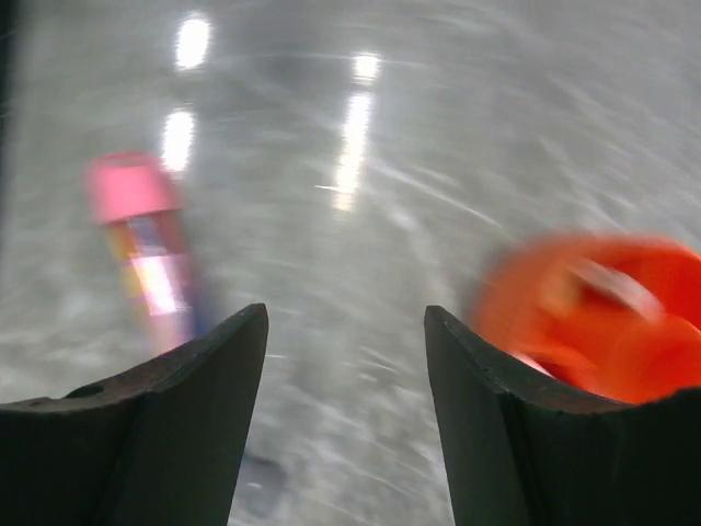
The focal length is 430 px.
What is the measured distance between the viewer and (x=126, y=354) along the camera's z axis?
0.291 metres

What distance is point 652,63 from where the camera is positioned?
0.346 metres

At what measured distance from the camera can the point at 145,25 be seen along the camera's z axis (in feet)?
0.911

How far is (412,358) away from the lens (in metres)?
0.329

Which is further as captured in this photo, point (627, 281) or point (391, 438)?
point (391, 438)

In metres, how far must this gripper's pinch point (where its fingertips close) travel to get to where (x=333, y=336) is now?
0.172

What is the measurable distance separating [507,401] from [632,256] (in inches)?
9.48

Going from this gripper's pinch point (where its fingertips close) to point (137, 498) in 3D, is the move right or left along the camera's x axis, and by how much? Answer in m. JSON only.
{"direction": "left", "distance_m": 0.030}

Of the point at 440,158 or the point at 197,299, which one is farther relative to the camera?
the point at 440,158

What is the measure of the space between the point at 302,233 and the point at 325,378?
108 millimetres

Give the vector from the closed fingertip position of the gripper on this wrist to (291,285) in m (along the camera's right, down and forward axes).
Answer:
(-0.042, -0.001, 0.159)

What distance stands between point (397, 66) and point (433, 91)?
0.105 feet

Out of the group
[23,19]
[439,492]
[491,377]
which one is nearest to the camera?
[491,377]

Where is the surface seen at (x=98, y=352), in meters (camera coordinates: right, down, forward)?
(-0.176, 0.062, 0.288)

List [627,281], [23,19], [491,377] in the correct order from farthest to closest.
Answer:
[23,19], [627,281], [491,377]

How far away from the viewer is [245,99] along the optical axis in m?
0.292

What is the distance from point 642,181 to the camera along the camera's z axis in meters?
0.353

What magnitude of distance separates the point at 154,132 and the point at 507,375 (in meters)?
0.279

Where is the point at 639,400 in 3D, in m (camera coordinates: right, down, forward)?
(0.165, 0.082, 0.251)

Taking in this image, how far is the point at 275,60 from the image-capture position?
0.294 m

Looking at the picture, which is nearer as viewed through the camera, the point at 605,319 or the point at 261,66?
the point at 605,319

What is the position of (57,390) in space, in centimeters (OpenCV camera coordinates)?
(-20.2, 8.7, 28.5)

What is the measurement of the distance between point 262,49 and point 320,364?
0.735 feet

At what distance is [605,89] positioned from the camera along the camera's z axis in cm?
34.1

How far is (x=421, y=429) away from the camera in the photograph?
1.099 ft

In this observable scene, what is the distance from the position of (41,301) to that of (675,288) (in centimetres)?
41.5

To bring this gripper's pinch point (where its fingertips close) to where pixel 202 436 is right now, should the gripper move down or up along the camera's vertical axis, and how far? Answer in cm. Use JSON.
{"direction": "down", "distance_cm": 1.9}
